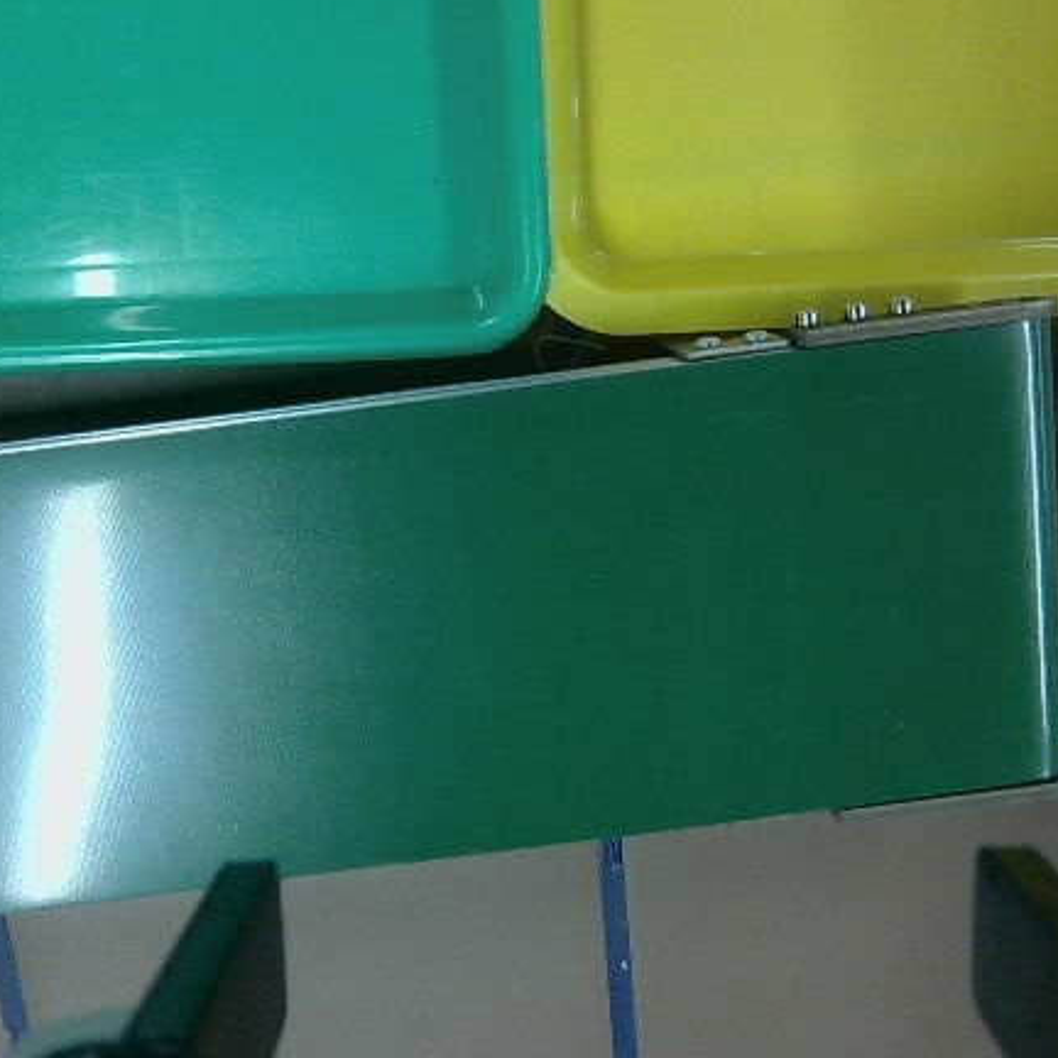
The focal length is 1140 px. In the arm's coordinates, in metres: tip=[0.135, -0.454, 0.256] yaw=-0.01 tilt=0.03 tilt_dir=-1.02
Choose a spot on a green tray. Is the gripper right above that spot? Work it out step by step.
Green tray: pixel (219, 121)
Going straight down, the gripper lands at: (564, 569)
Gap right in the picture ~ -0.111 m
Gap up in the picture ~ 0.146 m
Picture right, in the arm's axes = (cos(yaw), sin(yaw)) = (cos(-0.01), sin(-0.01)) = (1.000, -0.010)
Picture up, in the arm's axes = (-sin(yaw), cos(yaw)) = (0.010, 1.000)
Move = gap right * picture right + gap up * picture up = -0.111 * (1.000, -0.010) + 0.146 * (0.010, 1.000) = (-0.110, 0.147) m
New position = tip + move = (0.135, -0.454) + (-0.110, 0.147) = (0.025, -0.307) m
Distance to move = sqrt((-0.110)**2 + 0.147**2) = 0.184 m
Lined up (within 0.02 m)? 0.184 >= 0.02, so no
